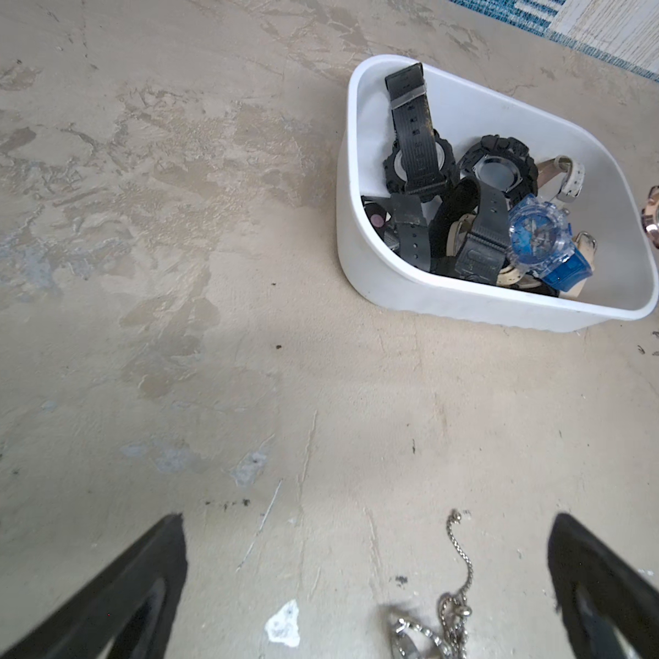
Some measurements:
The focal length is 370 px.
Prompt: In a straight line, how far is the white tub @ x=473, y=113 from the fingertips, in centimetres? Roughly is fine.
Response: 28 centimetres.

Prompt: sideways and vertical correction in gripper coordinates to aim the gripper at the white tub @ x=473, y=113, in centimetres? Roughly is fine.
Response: 8 centimetres right, then 9 centimetres up.

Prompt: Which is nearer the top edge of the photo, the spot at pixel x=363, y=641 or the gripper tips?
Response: The gripper tips.

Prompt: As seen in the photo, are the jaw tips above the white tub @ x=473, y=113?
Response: No.

